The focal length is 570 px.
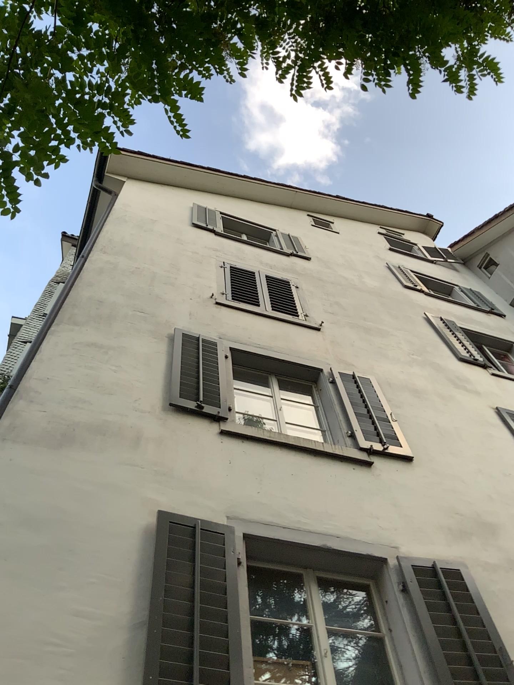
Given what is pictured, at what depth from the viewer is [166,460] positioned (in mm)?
4266

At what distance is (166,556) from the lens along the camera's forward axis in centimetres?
347

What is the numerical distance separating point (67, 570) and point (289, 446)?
2176 mm

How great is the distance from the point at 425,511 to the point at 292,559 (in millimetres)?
1353

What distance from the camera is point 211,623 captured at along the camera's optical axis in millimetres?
3182

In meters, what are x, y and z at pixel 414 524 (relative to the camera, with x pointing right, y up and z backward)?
(1.24, -1.45, -4.52)

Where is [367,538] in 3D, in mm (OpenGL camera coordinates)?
(800, -1448, -4215)

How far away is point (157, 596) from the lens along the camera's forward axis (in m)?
3.25

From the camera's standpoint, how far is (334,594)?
4.18 m

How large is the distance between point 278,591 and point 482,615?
140cm

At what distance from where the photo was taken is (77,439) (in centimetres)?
416

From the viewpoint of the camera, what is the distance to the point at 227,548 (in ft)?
12.0

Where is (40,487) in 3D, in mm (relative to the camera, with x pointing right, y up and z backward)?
(-1403, -940, -3688)

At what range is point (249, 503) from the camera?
4.17 metres

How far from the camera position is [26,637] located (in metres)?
2.88
